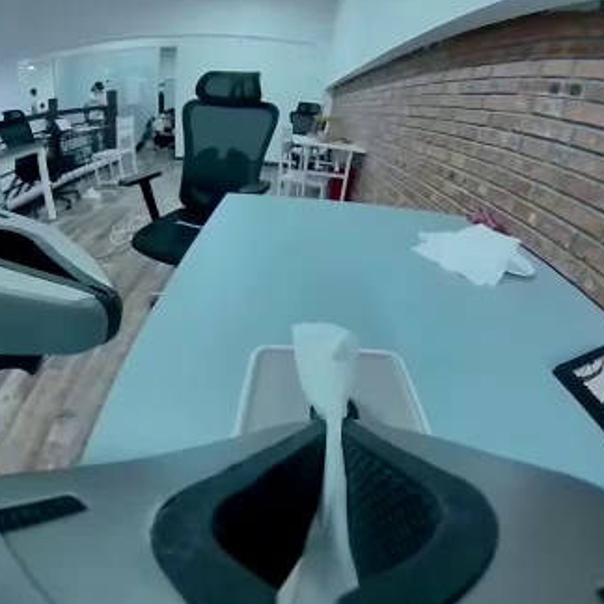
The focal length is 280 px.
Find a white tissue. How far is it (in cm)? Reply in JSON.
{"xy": [478, 254], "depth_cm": 53.5}
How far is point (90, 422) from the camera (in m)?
0.752
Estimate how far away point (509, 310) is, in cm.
41.4
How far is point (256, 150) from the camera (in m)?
1.281
